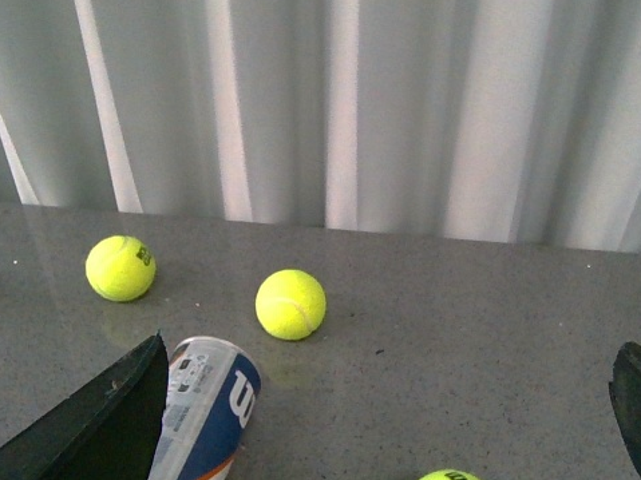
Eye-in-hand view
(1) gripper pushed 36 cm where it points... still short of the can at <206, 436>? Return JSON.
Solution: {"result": false}
